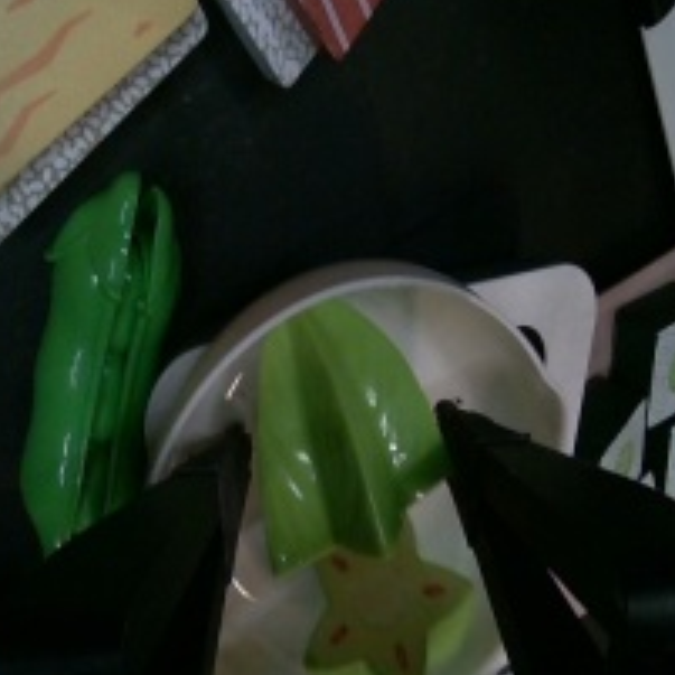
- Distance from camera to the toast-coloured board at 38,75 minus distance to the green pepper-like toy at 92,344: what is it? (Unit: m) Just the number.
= -0.027
